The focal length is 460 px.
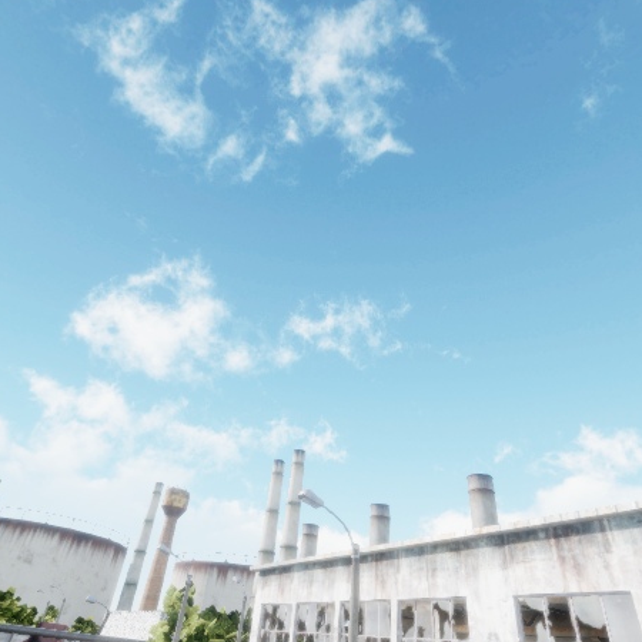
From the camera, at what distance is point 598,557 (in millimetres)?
13575

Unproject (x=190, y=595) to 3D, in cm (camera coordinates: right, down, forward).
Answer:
(-1199, 2521, 4076)

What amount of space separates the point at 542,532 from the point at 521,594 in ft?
6.79

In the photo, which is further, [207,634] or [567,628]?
[207,634]

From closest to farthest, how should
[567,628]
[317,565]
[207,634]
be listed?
1. [317,565]
2. [567,628]
3. [207,634]

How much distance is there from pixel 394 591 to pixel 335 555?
13.8 feet

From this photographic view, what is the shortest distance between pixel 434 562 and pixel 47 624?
158 ft

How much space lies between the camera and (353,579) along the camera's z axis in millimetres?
15142

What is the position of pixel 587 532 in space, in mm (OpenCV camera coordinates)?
(8011, 6522, 14095)

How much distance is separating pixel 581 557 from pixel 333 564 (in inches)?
518

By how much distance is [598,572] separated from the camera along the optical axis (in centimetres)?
1341

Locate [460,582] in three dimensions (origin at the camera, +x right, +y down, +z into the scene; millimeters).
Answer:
(5075, 9795, 16983)

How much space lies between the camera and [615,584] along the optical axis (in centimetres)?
1296

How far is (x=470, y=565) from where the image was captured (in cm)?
1692

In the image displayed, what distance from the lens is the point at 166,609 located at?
131 ft

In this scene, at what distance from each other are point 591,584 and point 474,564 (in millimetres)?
4235

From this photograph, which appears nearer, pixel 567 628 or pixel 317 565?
pixel 317 565

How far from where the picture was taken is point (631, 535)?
1312 cm

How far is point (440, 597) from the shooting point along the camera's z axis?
17436 millimetres

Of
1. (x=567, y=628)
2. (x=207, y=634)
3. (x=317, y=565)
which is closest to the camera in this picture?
(x=317, y=565)

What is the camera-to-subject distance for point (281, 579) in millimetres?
26849

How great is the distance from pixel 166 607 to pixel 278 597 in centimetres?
2022

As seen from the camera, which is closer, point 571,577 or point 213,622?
point 571,577
